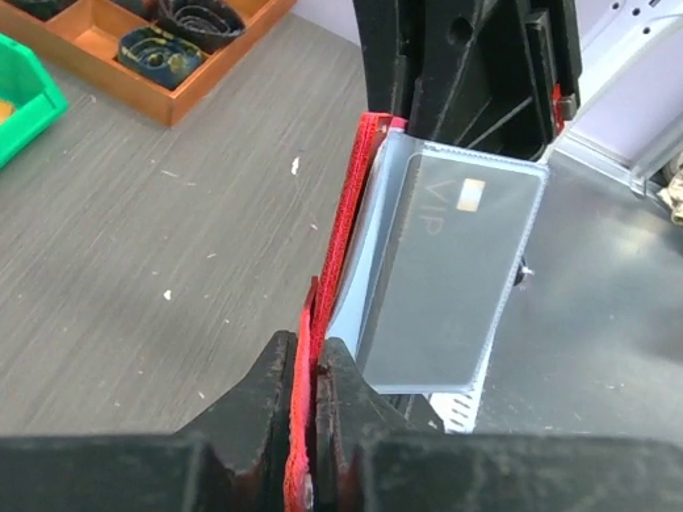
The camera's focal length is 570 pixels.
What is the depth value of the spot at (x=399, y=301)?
Around 189 mm
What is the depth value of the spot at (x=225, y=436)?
Around 79 mm
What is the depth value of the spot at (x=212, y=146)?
Around 665 mm
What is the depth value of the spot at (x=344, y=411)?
Around 91 mm
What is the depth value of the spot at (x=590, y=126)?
Around 869 mm
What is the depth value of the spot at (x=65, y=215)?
Around 554 mm
